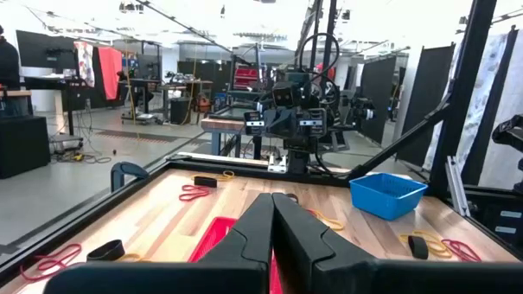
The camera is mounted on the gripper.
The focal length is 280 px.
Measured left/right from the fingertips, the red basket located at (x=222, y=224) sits 2 inches to the left.
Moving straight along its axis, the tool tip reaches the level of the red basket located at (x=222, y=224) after 10 inches.
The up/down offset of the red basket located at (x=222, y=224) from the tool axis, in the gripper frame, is 7 inches down.
